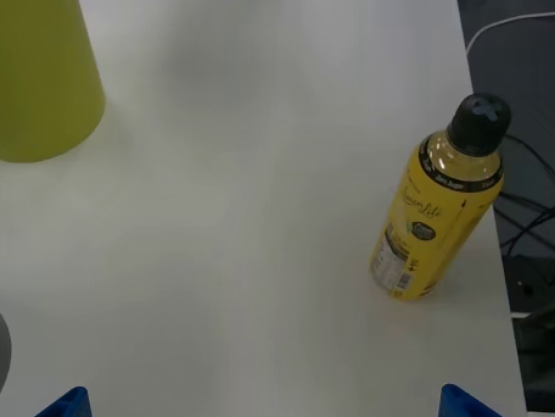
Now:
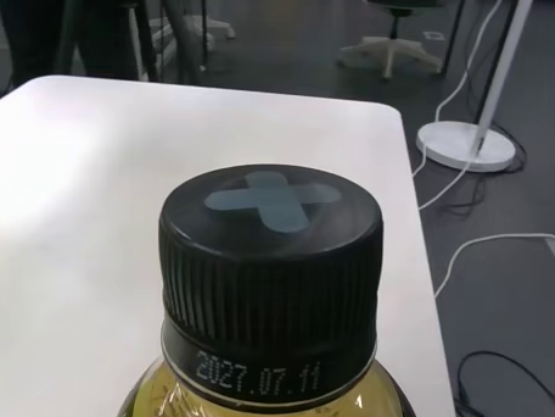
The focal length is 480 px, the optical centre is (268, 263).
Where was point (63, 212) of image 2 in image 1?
[180, 33]
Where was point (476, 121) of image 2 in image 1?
out of view
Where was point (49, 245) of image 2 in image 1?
[183, 62]
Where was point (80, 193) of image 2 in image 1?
[186, 14]
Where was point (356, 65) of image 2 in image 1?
out of view
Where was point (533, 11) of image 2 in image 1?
out of view
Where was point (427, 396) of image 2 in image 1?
hidden
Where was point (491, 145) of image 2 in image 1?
out of view
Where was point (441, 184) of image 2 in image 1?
out of view
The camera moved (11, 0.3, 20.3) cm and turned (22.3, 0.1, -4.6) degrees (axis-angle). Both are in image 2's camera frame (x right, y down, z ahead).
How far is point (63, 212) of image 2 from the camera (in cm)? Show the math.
Same point in image 1: (180, 33)
Lens distortion: small
Corrected for the turn = (180, 33) rotated by (-22.3, -0.1, 4.6) degrees = (198, 230)
Disparity in x = 198 - 63 = 135 px
Pixels from centre = 198 - 268 = -70 px
Depth = (focal length × move right - pixels from centre × move ahead) / disparity = (480 × 11 - (-70) × 20.3) / 135 = (5280 - (-1421)) / 135 = 6701 / 135 = 49.6 cm
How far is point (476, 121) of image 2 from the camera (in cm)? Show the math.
Same point in image 1: out of view, so can't triangulate
Estimated depth ≈ 250.3 cm
